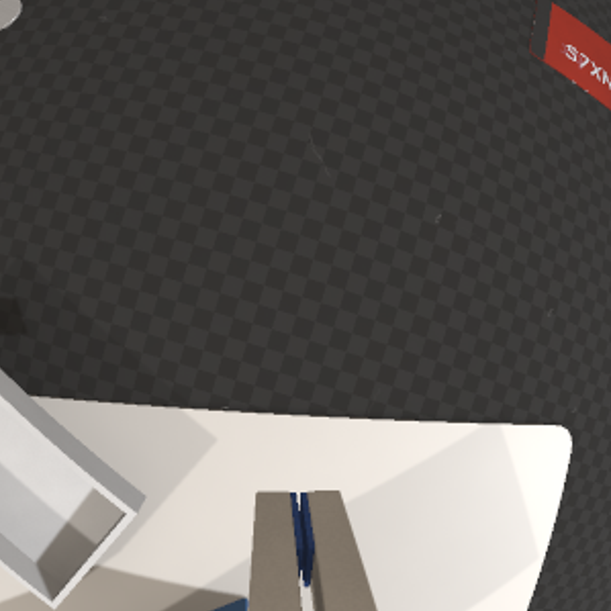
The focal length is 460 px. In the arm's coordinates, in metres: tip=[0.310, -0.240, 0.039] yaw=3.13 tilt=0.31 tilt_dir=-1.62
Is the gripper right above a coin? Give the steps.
Coin: at (3, 13)
Spot straight below the gripper: (272, 417)
Error right in the picture ≈ -0.140 m
Error up in the picture ≈ 0.211 m
Picture right, in the arm's axes = (cos(yaw), sin(yaw)) = (cos(3.13), sin(3.13)) = (-1.000, 0.012)
Picture up, in the arm's axes = (-sin(yaw), cos(yaw)) = (-0.012, -1.000)
Move = error right × picture right + error up × picture up = -0.140 × (-1.000, 0.012) + 0.211 × (-0.012, -1.000) = (0.137, -0.213) m
Target = tip + move = (0.310, -0.240) + (0.137, -0.213) = (0.447, -0.453) m
Distance to move = √(0.137² + (-0.213)²) = 0.253 m
Lined up (within 0.02 m)? 0.253 ≥ 0.02, so no
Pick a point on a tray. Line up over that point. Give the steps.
Tray: at (7, 468)
Spot straight below the gripper: (272, 417)
Error right in the picture ≈ -0.125 m
Error up in the picture ≈ -0.025 m
Picture right, in the arm's axes = (cos(yaw), sin(yaw)) = (cos(3.13), sin(3.13)) = (-1.000, 0.012)
Picture up, in the arm's axes = (-sin(yaw), cos(yaw)) = (-0.012, -1.000)
Move = error right × picture right + error up × picture up = -0.125 × (-1.000, 0.012) + (-0.025) × (-0.012, -1.000) = (0.125, 0.024) m
Target = tip + move = (0.310, -0.240) + (0.125, 0.024) = (0.435, -0.216) m
Distance to move = √(0.125² + 0.024²) = 0.127 m
Already lined up (within 0.02 m)? 0.127 ≥ 0.02, so no
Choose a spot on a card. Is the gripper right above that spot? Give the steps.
Card: at (587, 60)
Spot straight below the gripper: (272, 417)
Error right in the picture ≈ 0.187 m
Error up in the picture ≈ 0.200 m
Picture right, in the arm's axes = (cos(yaw), sin(yaw)) = (cos(3.13), sin(3.13)) = (-1.000, 0.012)
Picture up, in the arm's axes = (-sin(yaw), cos(yaw)) = (-0.012, -1.000)
Move = error right × picture right + error up × picture up = 0.187 × (-1.000, 0.012) + 0.200 × (-0.012, -1.000) = (-0.189, -0.198) m
Target = tip + move = (0.310, -0.240) + (-0.189, -0.198) = (0.121, -0.438) m
Distance to move = √((-0.189)² + (-0.198)²) = 0.274 m
Lined up (within 0.02 m)? 0.274 ≥ 0.02, so no
